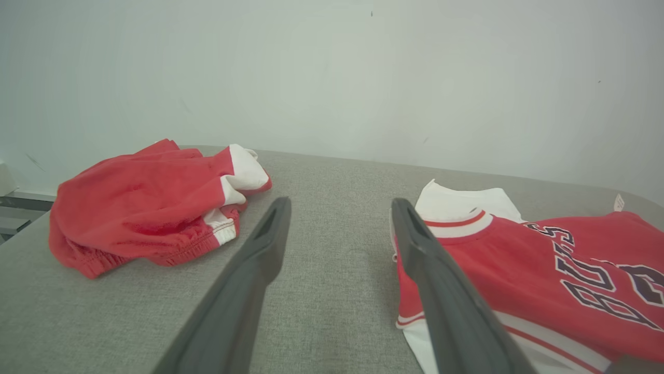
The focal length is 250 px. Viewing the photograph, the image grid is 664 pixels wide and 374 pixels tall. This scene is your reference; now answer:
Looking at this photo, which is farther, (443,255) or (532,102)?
(532,102)

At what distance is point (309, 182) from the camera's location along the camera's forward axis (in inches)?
13.86

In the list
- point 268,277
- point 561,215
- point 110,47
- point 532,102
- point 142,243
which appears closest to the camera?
point 268,277

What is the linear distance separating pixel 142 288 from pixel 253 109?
1.548 feet

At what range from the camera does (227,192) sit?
23.2 cm

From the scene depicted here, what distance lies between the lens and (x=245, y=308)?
0.220 ft

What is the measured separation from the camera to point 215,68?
536 mm

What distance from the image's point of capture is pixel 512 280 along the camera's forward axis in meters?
0.179

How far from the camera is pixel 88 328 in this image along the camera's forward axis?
170 millimetres

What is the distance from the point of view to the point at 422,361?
17.5 cm

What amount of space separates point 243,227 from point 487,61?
0.608 m

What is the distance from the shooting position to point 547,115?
0.597 meters

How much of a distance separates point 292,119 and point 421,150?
32.9 cm

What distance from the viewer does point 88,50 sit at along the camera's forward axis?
1.670 ft

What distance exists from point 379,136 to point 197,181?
0.445 m

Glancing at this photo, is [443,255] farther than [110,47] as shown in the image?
No

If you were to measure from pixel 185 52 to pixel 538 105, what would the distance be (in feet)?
2.658

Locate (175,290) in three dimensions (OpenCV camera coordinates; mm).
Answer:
(-127, 76, 200)

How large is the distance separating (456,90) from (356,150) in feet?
0.863

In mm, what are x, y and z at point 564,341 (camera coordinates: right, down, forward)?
(161, 100, 164)

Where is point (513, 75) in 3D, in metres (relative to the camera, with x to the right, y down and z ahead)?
(0.408, -0.273, 0.553)

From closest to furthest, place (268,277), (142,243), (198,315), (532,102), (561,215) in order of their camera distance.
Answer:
1. (198,315)
2. (268,277)
3. (142,243)
4. (561,215)
5. (532,102)

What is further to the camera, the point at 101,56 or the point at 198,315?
the point at 101,56
